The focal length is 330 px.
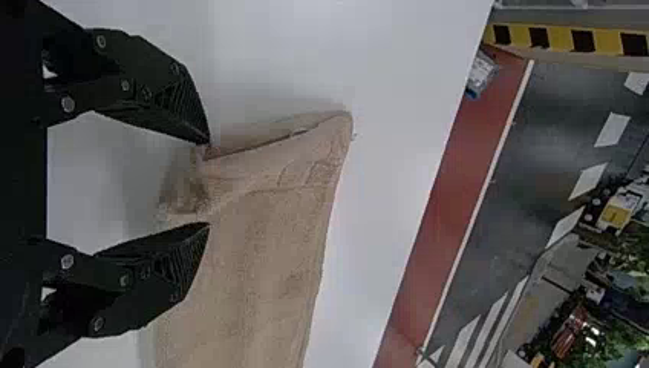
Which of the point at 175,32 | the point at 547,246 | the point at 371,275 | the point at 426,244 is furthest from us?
the point at 547,246

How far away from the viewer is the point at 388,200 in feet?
1.35

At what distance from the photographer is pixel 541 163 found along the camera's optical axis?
3.69m

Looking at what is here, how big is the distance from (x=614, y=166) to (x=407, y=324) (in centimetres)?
765.6

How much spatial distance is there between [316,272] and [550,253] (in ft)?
23.32

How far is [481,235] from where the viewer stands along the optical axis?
3.28 metres

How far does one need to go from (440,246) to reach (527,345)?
317.44 inches

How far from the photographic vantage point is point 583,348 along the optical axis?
30.912 ft

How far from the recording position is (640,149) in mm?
9258

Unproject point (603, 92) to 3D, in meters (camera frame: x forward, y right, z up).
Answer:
(4.330, 3.685, 1.185)

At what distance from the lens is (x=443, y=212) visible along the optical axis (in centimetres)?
247.5

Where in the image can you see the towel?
[253, 246]

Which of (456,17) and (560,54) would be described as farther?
(560,54)

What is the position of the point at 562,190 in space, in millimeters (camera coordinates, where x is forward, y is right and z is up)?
(5008, 3627, -126)

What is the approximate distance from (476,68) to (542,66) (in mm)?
1344

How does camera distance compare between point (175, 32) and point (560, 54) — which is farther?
point (560, 54)

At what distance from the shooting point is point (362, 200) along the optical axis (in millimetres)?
379

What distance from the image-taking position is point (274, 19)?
0.814ft
